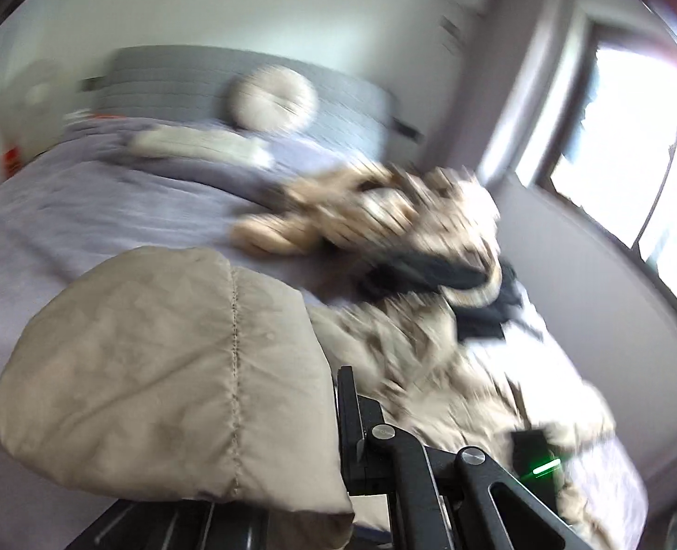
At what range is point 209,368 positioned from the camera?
0.078 meters

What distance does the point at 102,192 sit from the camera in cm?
57.1

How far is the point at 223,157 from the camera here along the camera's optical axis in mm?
805

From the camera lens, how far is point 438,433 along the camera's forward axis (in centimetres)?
29.8

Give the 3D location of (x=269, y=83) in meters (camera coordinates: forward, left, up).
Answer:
(1.093, 0.309, 0.896)

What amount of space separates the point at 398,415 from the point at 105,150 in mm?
1248

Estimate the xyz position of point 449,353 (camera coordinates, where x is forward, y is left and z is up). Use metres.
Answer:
(0.372, -0.158, -0.108)

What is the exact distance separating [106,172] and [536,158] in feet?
6.217

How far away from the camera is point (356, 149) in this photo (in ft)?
4.601

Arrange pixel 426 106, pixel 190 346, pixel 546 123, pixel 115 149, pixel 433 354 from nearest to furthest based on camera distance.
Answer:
pixel 190 346 < pixel 433 354 < pixel 115 149 < pixel 546 123 < pixel 426 106

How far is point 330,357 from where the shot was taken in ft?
1.028

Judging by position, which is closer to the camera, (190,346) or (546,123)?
(190,346)

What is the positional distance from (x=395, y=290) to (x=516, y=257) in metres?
1.037

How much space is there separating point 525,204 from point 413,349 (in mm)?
1248

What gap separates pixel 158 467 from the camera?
48 millimetres

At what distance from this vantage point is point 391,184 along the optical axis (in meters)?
0.677

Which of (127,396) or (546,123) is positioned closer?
(127,396)

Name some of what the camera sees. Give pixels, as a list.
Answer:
- bed (71, 216)
